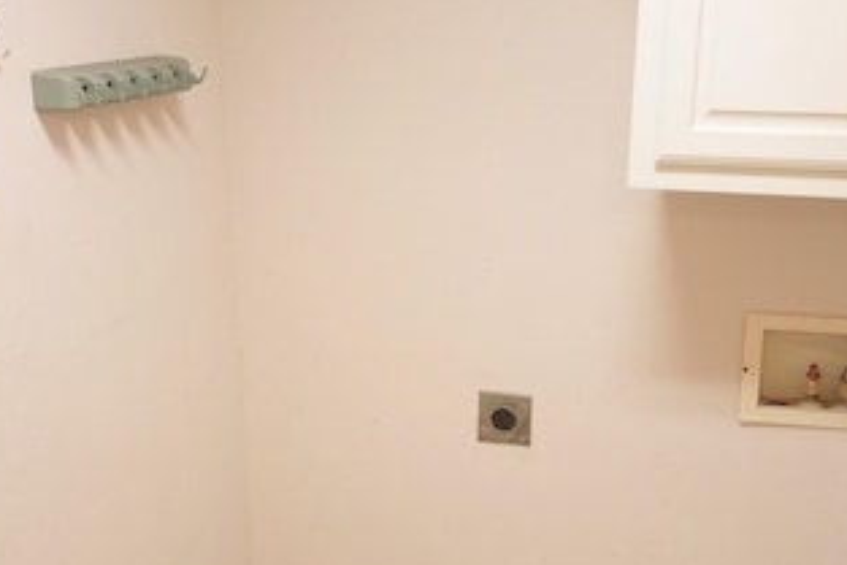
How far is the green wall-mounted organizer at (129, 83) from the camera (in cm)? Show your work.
Opposite edges: (32, 93), (205, 71)
Real size ≈ 29.2 cm
Apparent size = √((205 - 32)² + (93 - 71)²) = 174 px
Focal length ≈ 1150 px
Distance = focal length · real size / apparent size = 1150 · 29.2 / 174 = 193.0 cm
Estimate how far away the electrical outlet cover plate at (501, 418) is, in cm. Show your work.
Opposite edges: (505, 393), (505, 445)
Real size ≈ 11.2 cm
Apparent size = 445 - 393 = 52 px
Distance = focal length · real size / apparent size = 1150 · 11.2 / 52 = 247.7 cm
